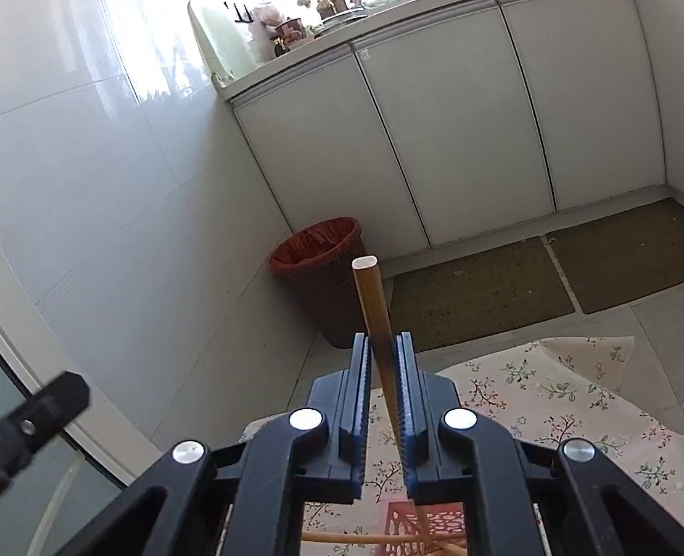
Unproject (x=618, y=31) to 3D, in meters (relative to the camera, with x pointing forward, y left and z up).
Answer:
(0.637, -0.711, 0.644)

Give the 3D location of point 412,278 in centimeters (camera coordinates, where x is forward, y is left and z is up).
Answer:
(120.6, -22.6, -0.3)

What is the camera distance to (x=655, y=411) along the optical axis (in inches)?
18.81

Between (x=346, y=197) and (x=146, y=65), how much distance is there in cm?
67.8

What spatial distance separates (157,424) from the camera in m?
0.589

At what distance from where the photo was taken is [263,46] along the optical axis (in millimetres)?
1247

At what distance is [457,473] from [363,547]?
363 mm

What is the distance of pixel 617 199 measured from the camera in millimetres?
919

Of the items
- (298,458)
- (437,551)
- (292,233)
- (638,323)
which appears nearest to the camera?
(298,458)

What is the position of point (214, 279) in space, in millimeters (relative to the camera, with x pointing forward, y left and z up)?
(841, 292, -7)

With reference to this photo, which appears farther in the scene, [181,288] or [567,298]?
[567,298]

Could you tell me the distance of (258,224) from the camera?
1.047 m

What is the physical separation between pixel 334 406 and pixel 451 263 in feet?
3.740

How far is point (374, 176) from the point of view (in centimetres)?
104.9

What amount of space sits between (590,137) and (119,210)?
45.37 inches

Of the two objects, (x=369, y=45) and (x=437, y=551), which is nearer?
(x=437, y=551)

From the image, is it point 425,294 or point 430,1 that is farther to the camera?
point 425,294

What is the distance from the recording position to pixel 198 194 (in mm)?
841

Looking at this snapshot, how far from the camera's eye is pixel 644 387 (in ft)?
1.725

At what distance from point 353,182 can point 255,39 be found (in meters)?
0.736

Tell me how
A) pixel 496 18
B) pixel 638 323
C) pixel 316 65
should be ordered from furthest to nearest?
pixel 316 65, pixel 496 18, pixel 638 323

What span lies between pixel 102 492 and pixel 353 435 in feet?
1.608

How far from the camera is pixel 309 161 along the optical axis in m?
1.066
